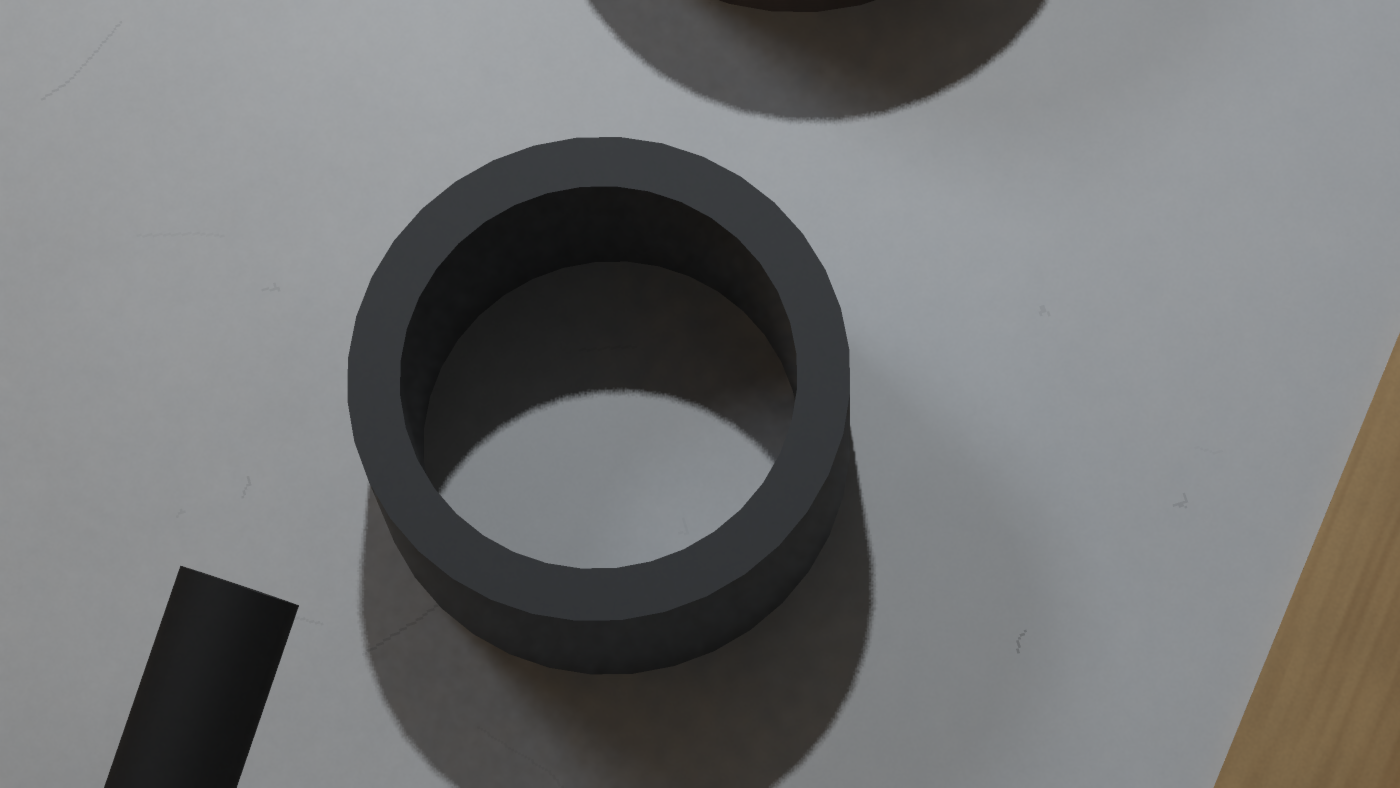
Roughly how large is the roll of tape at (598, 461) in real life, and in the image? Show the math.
Physical size ≈ 10.5 cm
Edge pixels: (598, 137), (598, 673)
Size in pixels = 673 - 137 = 536 px
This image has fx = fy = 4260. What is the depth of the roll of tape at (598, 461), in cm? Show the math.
Depth = focal length × physical size / size in pixels = 4260 × 10.5 / 536 = 83.5 cm
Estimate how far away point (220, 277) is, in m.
0.871
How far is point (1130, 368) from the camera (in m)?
0.859
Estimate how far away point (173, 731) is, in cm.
72.2
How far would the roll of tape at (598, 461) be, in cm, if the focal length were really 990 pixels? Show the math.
Depth = focal length × physical size / size in pixels = 990 × 10.5 / 536 = 19.4 cm
